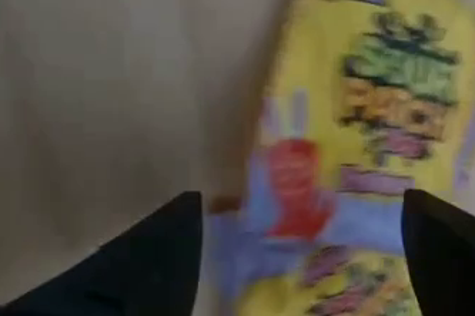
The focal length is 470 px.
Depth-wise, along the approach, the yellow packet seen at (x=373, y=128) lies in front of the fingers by 2.1cm.
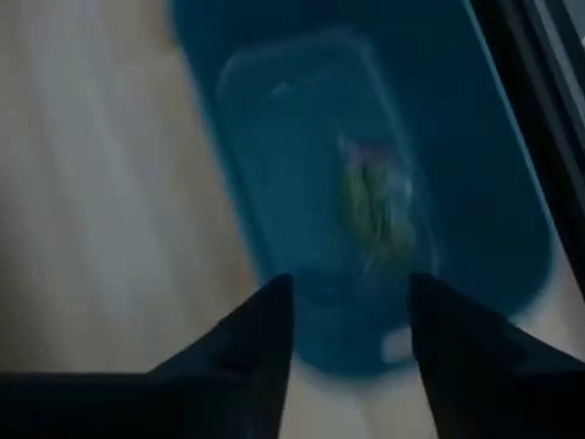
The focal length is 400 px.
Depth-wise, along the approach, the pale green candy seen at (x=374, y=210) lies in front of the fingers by 7.6cm.
